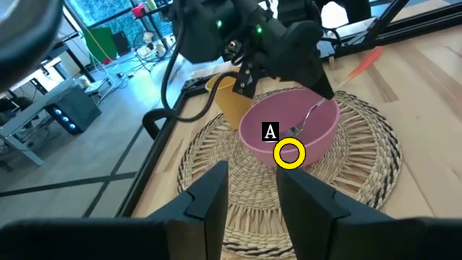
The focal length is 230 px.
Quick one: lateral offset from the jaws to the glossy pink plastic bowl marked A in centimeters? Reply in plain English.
The left/right gap between the gripper fingers and the glossy pink plastic bowl marked A measures 6.3 centimetres to the right.

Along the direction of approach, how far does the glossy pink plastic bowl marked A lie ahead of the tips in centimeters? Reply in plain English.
Projected onto the approach axis, the distance from the fingertips to the glossy pink plastic bowl marked A comes to 18.0 centimetres.

